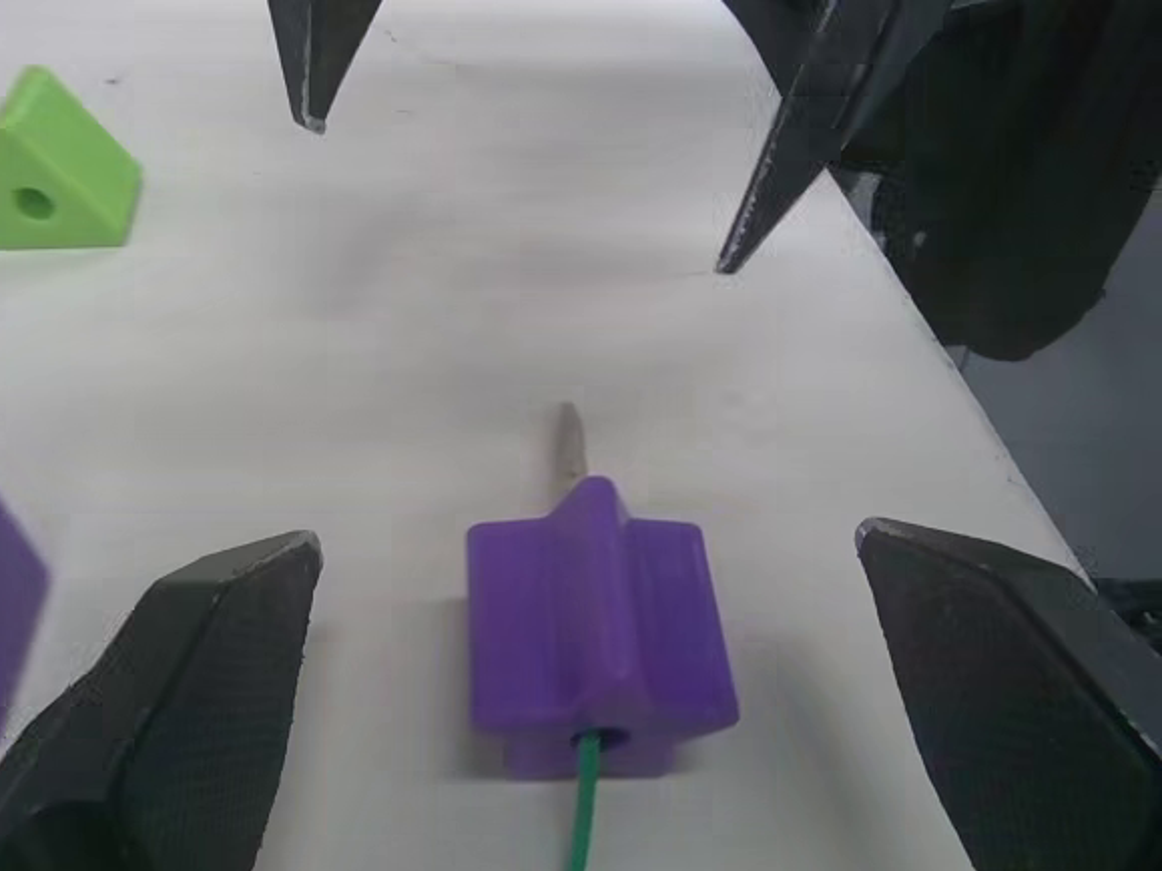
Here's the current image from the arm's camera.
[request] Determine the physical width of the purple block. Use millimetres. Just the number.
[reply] 32
